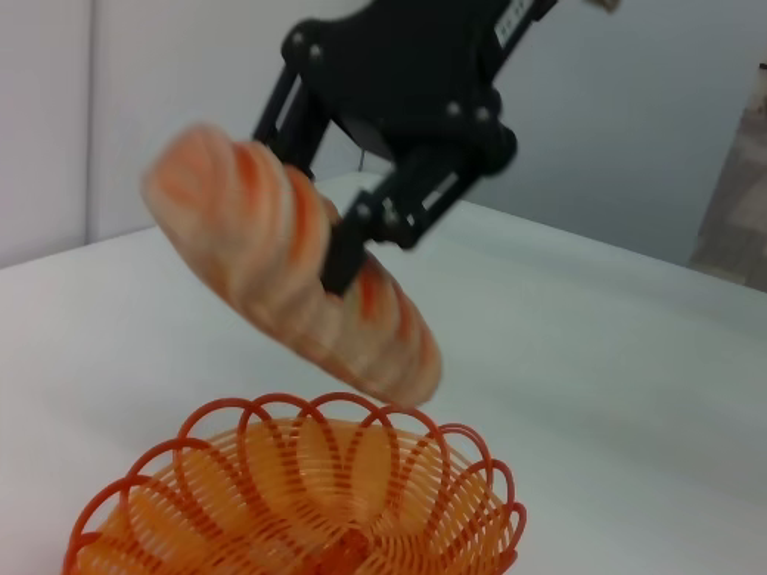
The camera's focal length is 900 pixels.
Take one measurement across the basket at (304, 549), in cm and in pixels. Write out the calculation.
True span ≈ 15.1 cm
Edge pixels: (68, 550), (515, 550)
Span in pixels = 515 − 68 = 447 px
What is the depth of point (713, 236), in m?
2.784
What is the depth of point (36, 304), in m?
0.519
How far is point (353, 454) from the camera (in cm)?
39.0
